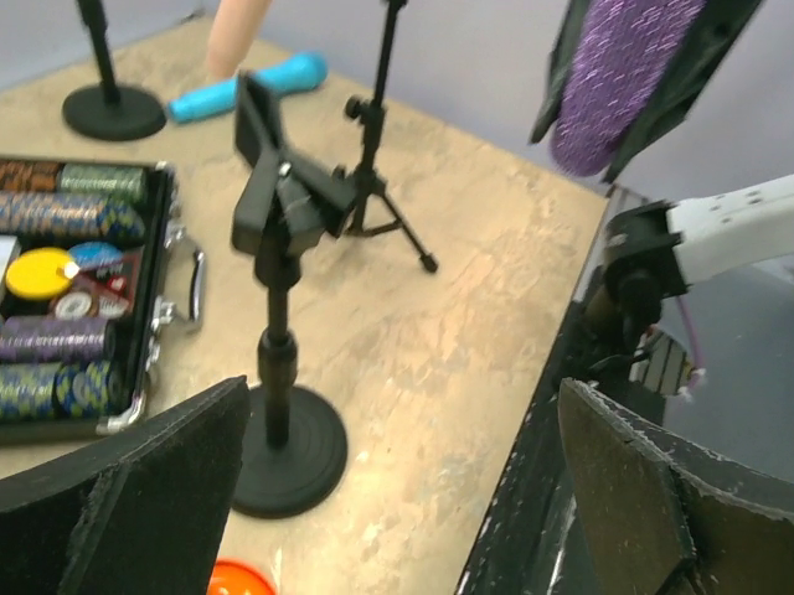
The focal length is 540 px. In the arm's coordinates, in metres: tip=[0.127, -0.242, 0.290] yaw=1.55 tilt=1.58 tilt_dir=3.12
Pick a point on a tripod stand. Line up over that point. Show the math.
Tripod stand: at (367, 112)
Going straight down, the gripper lands: below the picture
Offset right in the picture ≈ -0.024 m
Offset up in the picture ≈ 0.359 m
Picture right, in the arm's axes = (cos(yaw), sin(yaw)) = (cos(1.55), sin(1.55)) = (0.021, 1.000)
Picture up, in the arm's axes = (-sin(yaw), cos(yaw)) = (-1.000, 0.021)
Move = offset right · picture right + offset up · picture up = -0.024 · (0.021, 1.000) + 0.359 · (-1.000, 0.021) = (-0.360, -0.016) m
New position = tip + move = (0.127, -0.242) + (-0.360, -0.016) = (-0.233, -0.258) m
Length of the move = √((-0.360)² + (-0.016)²) = 0.360 m
Lined up already (within 0.02 m)? 0.360 ≥ 0.02, so no
